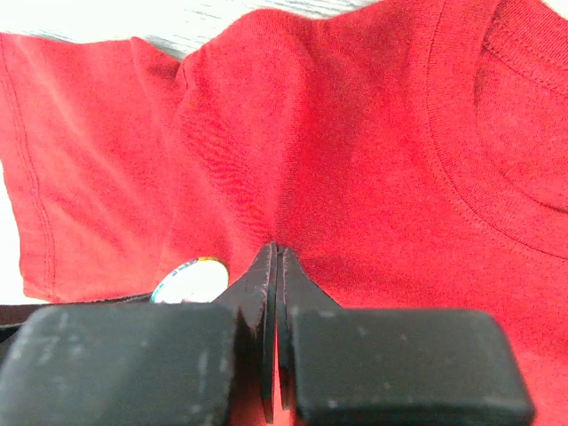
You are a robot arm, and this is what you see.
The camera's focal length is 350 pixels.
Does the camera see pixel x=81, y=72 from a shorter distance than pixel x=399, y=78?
nope

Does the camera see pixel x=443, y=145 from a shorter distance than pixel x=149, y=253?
yep

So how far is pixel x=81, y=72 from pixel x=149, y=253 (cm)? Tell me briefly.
My estimate is 11.4 centimeters.

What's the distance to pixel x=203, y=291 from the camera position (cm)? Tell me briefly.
Its depth is about 16.2 centimeters.

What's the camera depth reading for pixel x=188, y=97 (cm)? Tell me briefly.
Somewhere near 17.3 centimeters.

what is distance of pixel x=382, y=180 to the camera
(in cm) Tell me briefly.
That's 16.3 centimeters.

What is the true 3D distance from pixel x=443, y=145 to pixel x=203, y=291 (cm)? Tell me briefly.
About 12.6 centimeters apart.

